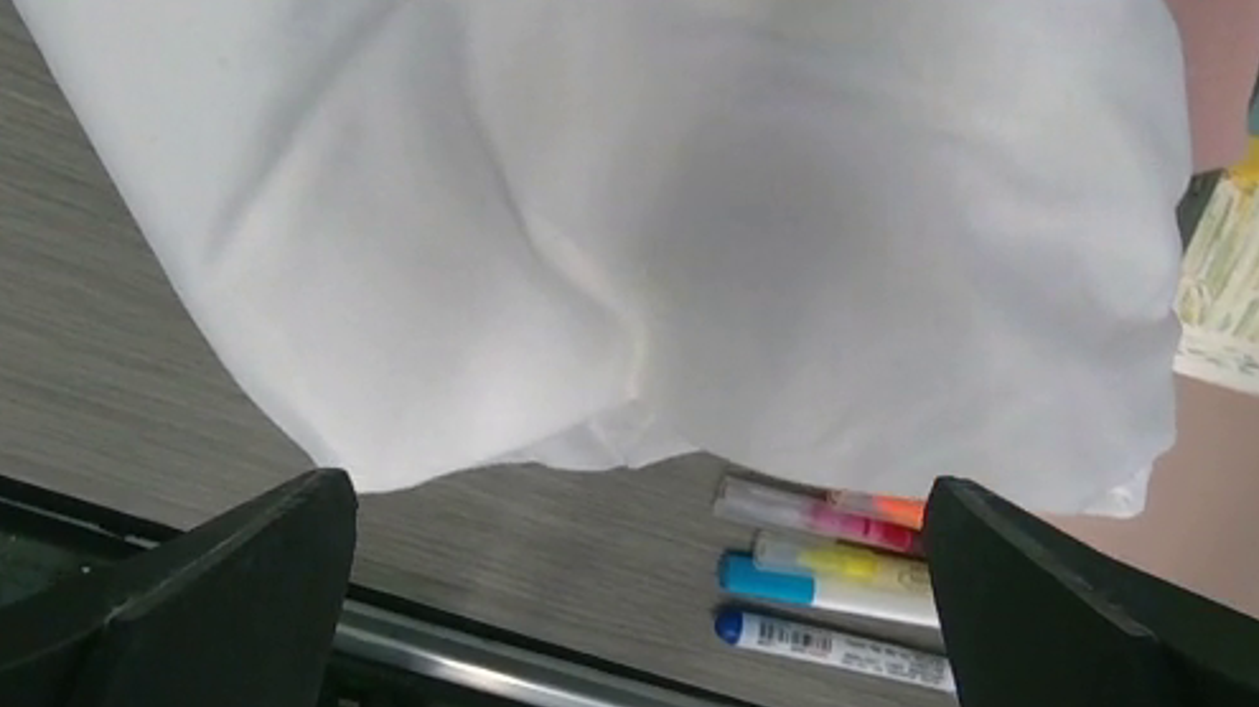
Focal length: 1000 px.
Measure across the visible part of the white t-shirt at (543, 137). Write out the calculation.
Physical size ≈ 25.0 cm
Edge pixels: (90, 137), (1245, 137)
Size in the image = 1245 - 90 = 1155 px
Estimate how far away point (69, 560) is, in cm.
31.2
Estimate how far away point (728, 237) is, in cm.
18.5
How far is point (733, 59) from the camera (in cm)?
16.7
